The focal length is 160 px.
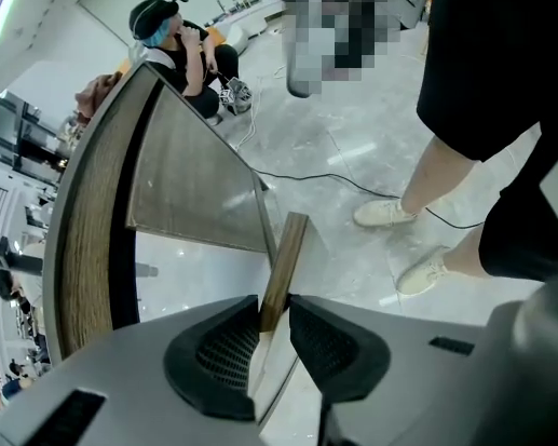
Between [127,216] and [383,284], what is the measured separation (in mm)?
787

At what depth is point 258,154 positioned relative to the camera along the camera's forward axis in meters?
0.913

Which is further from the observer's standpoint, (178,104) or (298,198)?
(298,198)

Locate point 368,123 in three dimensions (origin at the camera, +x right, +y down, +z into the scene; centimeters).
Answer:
(49.0, -53.0, 73.6)

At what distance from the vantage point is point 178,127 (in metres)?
0.271

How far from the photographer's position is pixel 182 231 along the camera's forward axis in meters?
0.232

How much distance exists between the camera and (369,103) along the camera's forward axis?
755mm

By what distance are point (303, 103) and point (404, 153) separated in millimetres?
678

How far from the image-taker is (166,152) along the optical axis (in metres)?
0.227

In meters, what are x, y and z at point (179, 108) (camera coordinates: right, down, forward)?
(-0.224, -0.259, 0.284)

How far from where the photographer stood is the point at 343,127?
0.777 m

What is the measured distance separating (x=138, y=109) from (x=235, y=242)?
1.100ft

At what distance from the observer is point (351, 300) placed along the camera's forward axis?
615 millimetres

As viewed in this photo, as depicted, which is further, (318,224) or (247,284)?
(318,224)

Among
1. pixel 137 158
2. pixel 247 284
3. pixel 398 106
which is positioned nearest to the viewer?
pixel 137 158

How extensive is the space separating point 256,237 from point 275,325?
0.421 metres

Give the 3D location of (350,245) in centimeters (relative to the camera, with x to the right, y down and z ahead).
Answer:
(30.0, 9.7, 66.1)

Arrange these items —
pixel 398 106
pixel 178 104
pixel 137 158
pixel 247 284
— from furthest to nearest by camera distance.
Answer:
pixel 398 106
pixel 247 284
pixel 178 104
pixel 137 158

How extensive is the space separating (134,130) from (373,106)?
3.599ft

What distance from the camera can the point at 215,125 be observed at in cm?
112.1

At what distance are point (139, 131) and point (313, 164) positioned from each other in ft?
2.431

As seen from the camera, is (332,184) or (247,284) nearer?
(247,284)

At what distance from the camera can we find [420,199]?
0.447m
